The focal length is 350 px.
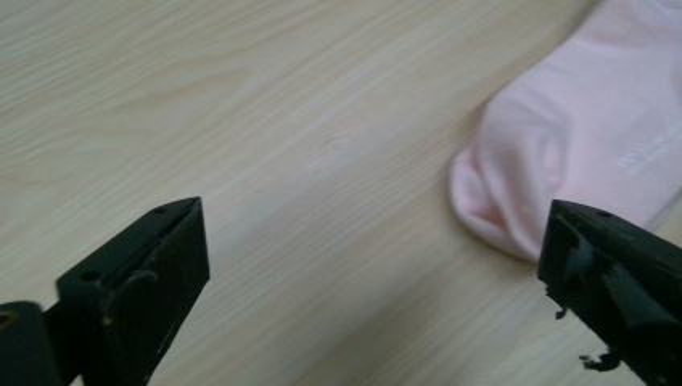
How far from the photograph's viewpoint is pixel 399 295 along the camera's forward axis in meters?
0.14

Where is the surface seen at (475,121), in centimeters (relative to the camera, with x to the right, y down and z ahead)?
(6.4, -3.5, 16.7)

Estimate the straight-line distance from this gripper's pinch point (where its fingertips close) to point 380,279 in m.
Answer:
0.04

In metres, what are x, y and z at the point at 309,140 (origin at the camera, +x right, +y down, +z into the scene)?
(-0.015, -0.025, 0.165)

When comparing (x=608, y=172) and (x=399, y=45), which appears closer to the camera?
(x=608, y=172)

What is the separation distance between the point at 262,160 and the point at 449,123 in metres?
0.09

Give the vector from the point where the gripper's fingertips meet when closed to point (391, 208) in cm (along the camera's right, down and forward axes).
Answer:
(1.2, -0.1, 3.8)

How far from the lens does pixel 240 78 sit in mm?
179

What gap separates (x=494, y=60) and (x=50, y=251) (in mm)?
226

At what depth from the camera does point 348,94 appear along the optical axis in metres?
0.17

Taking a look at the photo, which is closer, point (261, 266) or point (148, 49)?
point (261, 266)

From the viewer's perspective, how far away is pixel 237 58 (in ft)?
0.60

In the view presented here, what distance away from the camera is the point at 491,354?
0.423 feet

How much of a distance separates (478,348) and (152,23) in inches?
9.03

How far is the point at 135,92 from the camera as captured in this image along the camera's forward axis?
17.7 cm

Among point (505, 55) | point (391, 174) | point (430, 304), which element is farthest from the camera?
point (505, 55)

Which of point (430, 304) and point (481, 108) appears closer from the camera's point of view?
point (430, 304)

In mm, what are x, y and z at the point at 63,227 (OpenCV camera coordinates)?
(-121, 15, 150)

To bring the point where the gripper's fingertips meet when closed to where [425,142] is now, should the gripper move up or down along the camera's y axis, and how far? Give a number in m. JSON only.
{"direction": "up", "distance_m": 0.031}

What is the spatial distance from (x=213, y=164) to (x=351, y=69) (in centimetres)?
8.4

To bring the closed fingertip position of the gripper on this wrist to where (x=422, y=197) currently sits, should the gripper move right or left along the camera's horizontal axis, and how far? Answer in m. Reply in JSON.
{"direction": "right", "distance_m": 0.026}

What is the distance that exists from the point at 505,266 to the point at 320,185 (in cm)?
8.4

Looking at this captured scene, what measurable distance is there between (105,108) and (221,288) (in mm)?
112

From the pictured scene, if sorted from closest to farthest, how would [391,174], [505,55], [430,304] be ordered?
[430,304] → [391,174] → [505,55]

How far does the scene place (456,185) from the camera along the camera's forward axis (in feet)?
0.50

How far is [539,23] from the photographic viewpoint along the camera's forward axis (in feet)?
0.62

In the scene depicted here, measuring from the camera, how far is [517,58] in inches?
7.13
